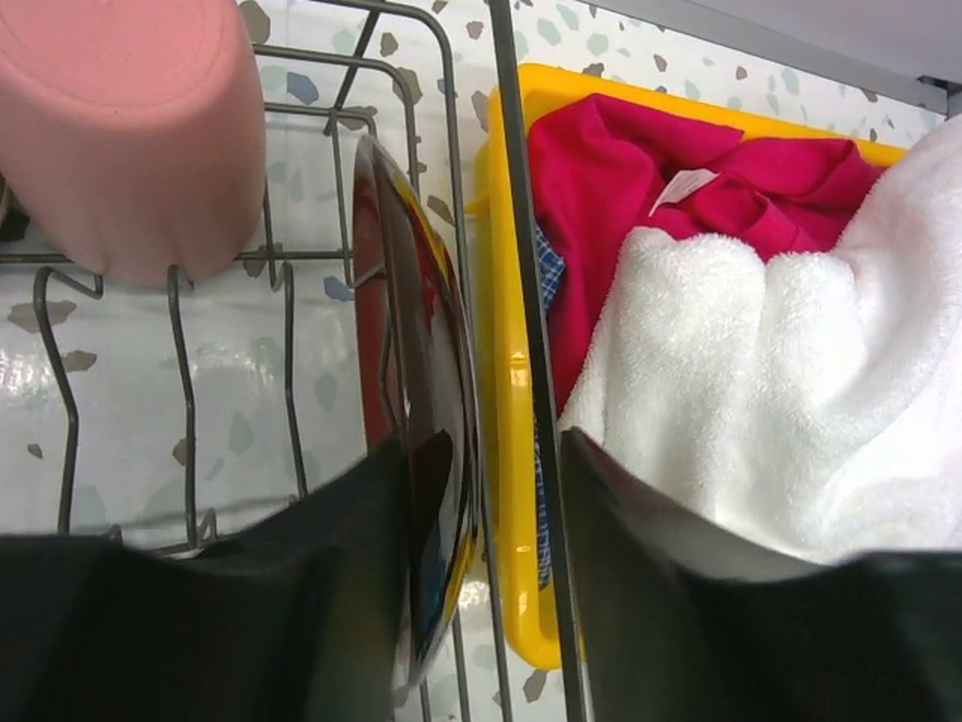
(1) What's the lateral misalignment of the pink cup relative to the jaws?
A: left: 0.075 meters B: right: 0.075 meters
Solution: A
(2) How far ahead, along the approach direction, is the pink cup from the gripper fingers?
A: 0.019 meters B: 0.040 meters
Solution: B
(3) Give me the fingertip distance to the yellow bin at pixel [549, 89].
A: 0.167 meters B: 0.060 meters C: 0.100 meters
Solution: A
